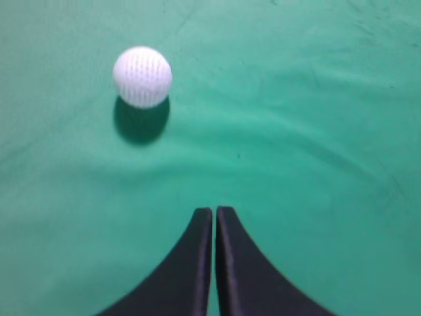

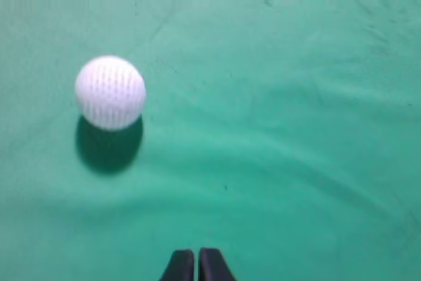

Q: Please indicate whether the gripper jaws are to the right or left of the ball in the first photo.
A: right
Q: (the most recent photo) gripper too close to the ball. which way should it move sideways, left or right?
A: right
